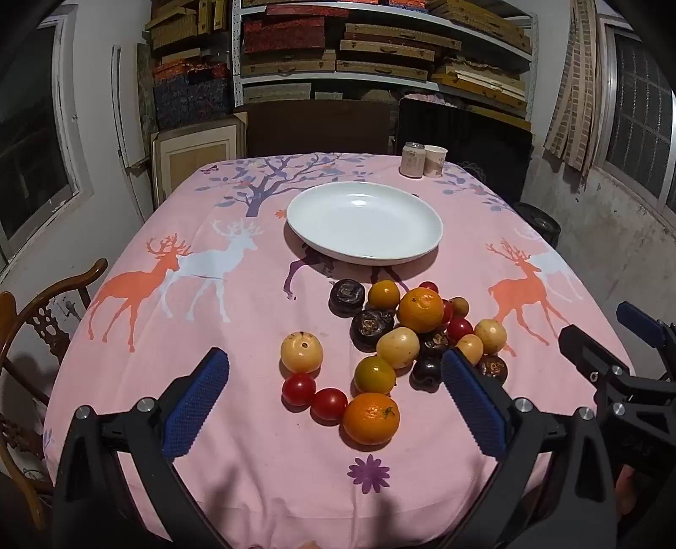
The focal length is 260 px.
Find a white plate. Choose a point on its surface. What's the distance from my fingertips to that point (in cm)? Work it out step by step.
Where the fingertips would meet: at (333, 346), depth ≈ 13.1 cm
White plate: at (353, 221), depth ≈ 44.2 cm
Ahead = object depth - fingertip depth = 44.2 - 13.1 = 31.1 cm
Right of the fingertips ≈ 3.3 cm
Down from the fingertips ≈ -13.2 cm
Total distance = sqrt(ahead^2 + right^2 + down^2) = sqrt(31.1^2 + 3.3^2 + (-13.2)^2) = 33.9 cm
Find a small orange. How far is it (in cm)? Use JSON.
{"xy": [372, 414], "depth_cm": 17.6}
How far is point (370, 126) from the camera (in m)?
1.307
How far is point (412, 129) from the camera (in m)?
1.245
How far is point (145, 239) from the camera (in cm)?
38.9
